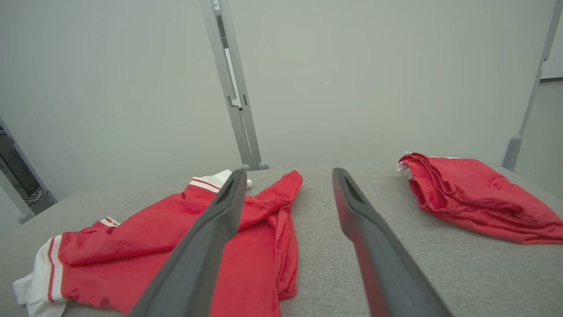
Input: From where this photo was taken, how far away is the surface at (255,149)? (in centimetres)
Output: 82.8 cm
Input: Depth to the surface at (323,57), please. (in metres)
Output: 0.674 m
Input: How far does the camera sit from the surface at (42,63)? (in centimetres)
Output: 72.7 cm
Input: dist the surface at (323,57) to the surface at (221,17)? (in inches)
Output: 13.3 in
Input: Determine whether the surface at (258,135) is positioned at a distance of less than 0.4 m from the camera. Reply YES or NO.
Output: NO
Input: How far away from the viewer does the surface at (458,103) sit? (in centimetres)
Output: 70.9 cm
